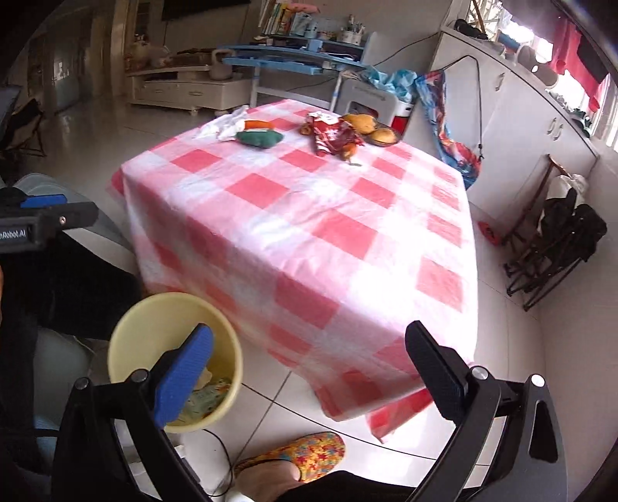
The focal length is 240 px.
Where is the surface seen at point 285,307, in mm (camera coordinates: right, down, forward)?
(-24, 46, 228)

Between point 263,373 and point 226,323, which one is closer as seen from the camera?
point 226,323

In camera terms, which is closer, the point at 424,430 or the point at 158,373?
the point at 158,373

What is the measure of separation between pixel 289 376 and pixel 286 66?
1227 millimetres

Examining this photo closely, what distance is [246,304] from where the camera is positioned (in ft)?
0.910

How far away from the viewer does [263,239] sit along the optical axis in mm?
209

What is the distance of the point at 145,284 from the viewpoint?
15.54 inches

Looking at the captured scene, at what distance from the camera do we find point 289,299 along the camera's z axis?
212 mm

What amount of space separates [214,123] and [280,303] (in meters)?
0.349

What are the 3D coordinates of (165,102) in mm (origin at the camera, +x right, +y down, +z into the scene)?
(-1231, -1338, 1410)

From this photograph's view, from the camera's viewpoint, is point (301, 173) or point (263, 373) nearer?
point (301, 173)

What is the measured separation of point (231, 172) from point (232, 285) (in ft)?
0.460

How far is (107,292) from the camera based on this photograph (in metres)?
0.279

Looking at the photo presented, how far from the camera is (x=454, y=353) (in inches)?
3.00

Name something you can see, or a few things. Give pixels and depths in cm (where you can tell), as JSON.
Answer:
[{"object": "bin", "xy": [145, 333], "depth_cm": 32.9}, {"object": "folding rack", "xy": [552, 247]}]

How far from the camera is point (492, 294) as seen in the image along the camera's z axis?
861 millimetres

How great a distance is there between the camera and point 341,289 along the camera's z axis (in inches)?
7.50

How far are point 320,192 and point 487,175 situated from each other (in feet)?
4.320
